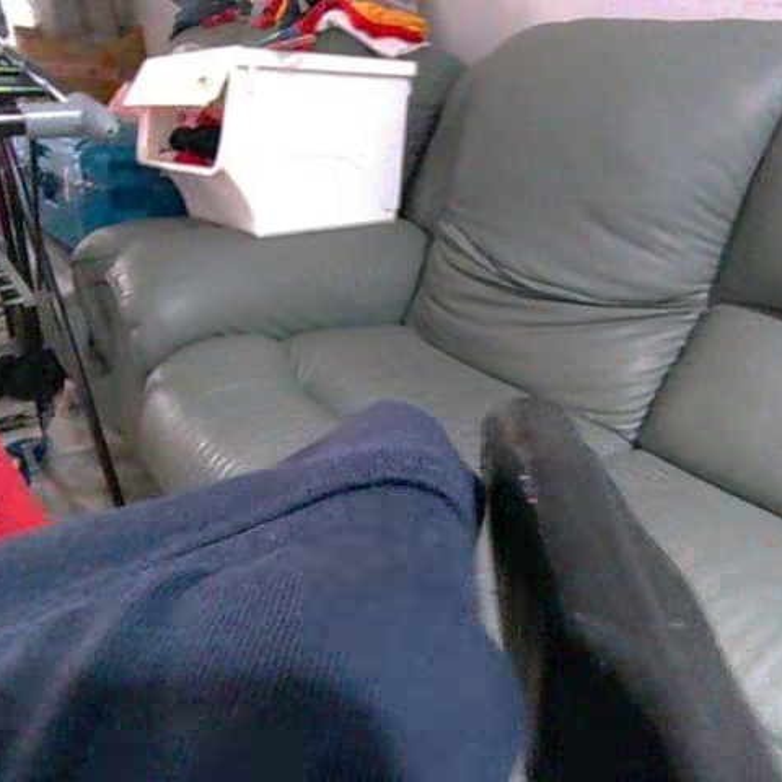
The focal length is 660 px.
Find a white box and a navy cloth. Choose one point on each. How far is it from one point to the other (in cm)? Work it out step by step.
White box: at (311, 145), depth ≈ 102.0 cm
Navy cloth: at (264, 626), depth ≈ 6.1 cm
Gap across the image ≈ 42.1 cm
Depth gap = 102.0 - 6.1 = 95.9 cm
Distance = sqrt(gap across the image^2 + depth gap^2) = sqrt(42.1^2 + 95.9^2) = 104.7 cm
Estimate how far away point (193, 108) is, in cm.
95.7
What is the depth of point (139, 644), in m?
0.062
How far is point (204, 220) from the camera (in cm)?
108.8
